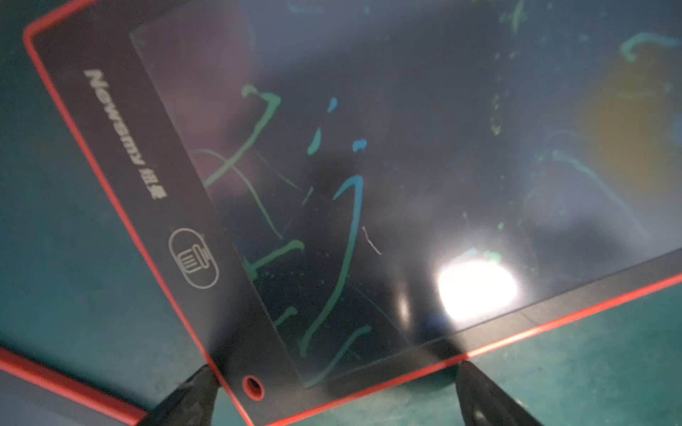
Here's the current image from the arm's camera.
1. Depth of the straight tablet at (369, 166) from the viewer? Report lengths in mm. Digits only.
77
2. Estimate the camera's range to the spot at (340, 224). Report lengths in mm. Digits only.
81
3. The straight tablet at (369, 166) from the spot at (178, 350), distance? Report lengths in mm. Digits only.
96
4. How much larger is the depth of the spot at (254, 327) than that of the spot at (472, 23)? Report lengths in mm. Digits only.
21
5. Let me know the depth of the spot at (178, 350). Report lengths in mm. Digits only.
92
